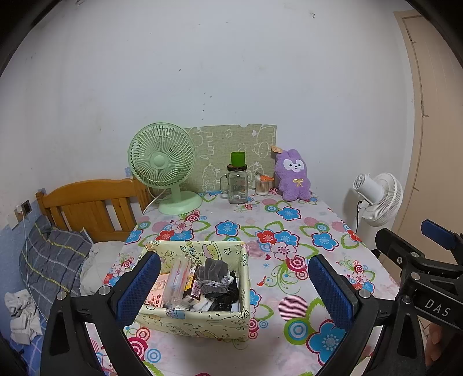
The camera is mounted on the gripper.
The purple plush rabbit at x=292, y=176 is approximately 13 centimetres in width.
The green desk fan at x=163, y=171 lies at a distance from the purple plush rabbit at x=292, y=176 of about 46 centimetres.
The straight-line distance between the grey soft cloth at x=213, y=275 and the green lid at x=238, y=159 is 45 centimetres.
